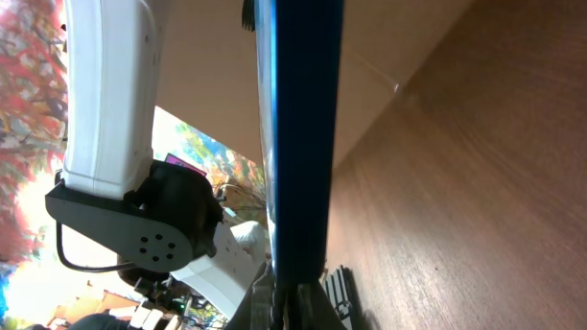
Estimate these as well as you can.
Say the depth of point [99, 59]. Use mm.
~217 millimeters
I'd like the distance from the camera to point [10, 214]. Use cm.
~258.9 centimeters
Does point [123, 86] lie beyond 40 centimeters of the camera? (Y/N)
N
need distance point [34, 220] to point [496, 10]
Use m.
~3.396 meters
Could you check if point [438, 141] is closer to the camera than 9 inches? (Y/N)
N
